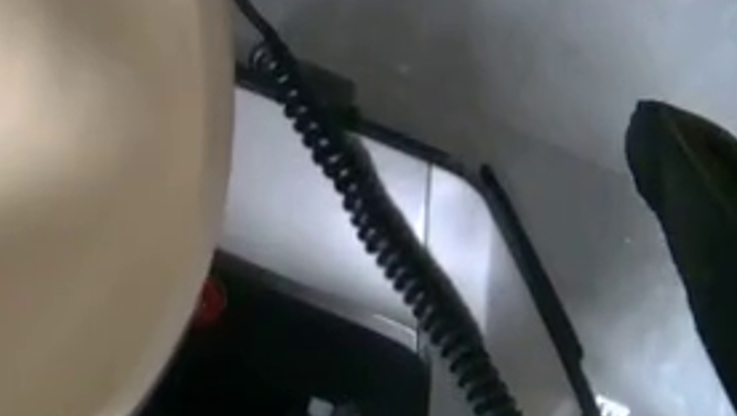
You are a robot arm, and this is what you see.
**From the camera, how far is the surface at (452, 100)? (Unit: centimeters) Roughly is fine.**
About 70 cm.

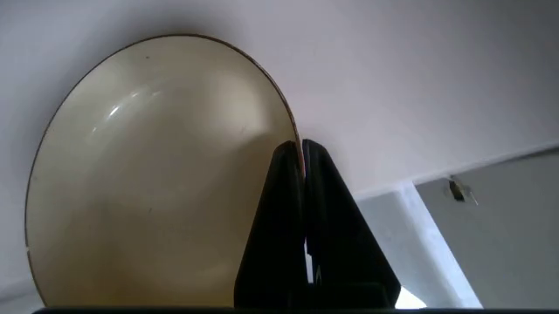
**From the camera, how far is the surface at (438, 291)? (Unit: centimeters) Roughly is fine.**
About 52 cm.

